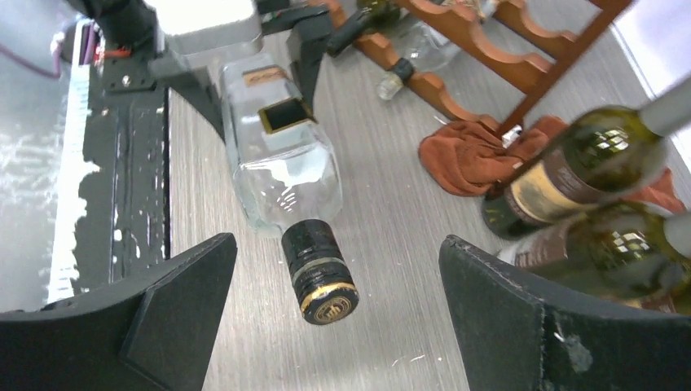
To set a sponge in the opposite half of the image from the part of the wine rack at (529, 71), should the robot put it in the right or left half? Left
If a printed copy of the photo were rotated by 180 degrees once, where would the brown cloth at (466, 160) be, right or left? Left
